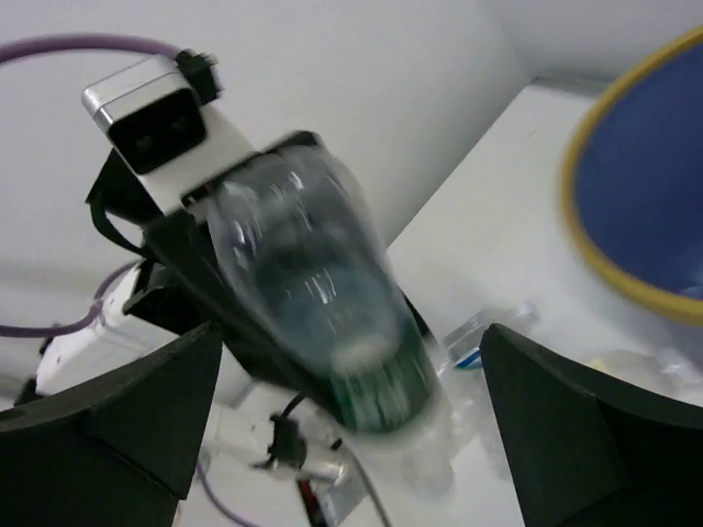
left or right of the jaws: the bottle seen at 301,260 left
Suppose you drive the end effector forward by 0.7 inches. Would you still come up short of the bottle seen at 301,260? Yep.
